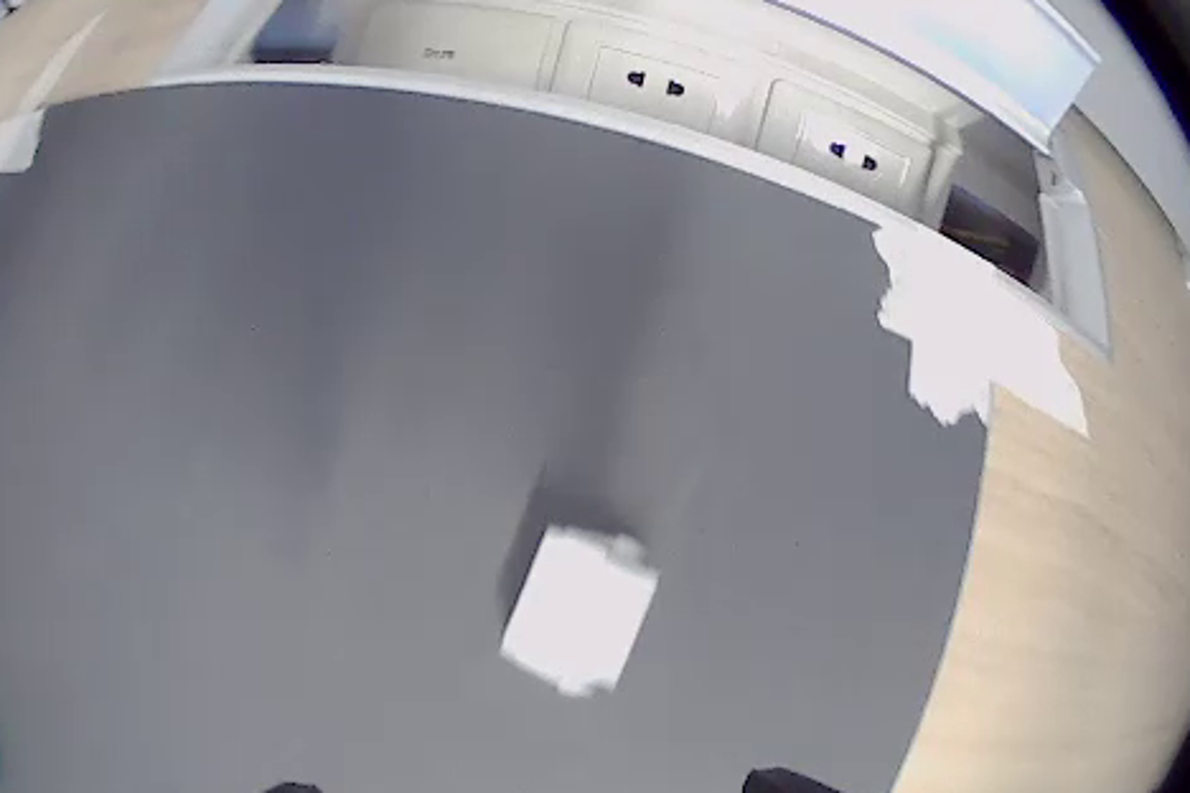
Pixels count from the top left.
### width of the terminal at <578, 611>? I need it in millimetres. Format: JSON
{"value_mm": 25}

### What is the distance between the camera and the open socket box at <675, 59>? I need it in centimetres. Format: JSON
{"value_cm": 24.8}

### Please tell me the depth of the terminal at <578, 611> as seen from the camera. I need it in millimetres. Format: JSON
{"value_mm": 137}

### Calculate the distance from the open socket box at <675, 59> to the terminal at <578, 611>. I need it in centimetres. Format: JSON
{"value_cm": 22.2}

